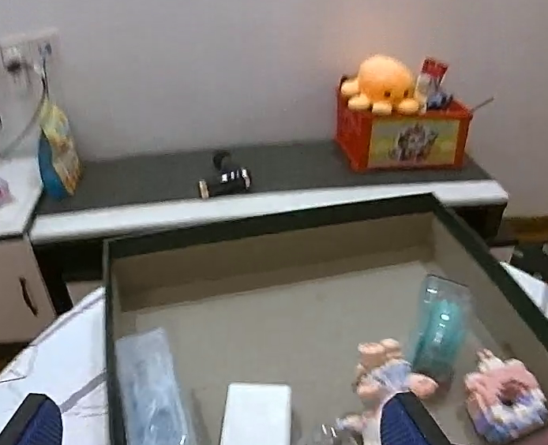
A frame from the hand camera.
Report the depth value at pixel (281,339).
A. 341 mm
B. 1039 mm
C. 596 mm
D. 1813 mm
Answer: A
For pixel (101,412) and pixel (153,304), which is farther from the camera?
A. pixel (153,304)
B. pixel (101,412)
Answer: A
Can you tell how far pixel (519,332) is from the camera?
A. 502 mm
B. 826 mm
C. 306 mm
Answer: C
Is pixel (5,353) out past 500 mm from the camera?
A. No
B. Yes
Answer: B
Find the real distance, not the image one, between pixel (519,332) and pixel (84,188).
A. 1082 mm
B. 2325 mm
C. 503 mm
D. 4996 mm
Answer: A
